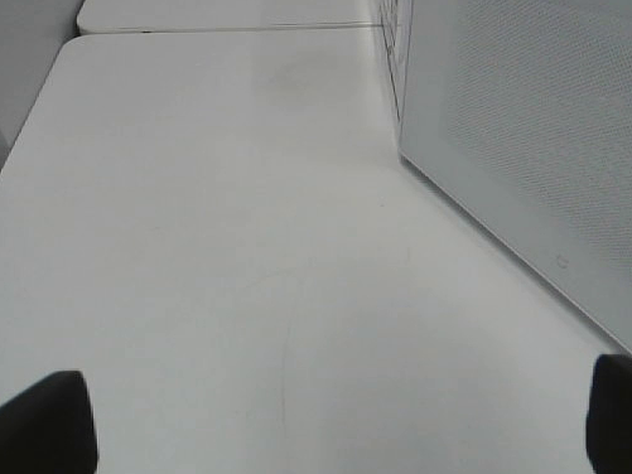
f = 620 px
Give the along-axis distance from the fingertip plane to the microwave near [565, 93]. (in centimetres) 25.8
On which side, left or right, of the fingers is the microwave near [565, 93]? right
Which way, up or down in its own camera frame, should the end effector shift to point directly at the microwave near [565, 93]? up
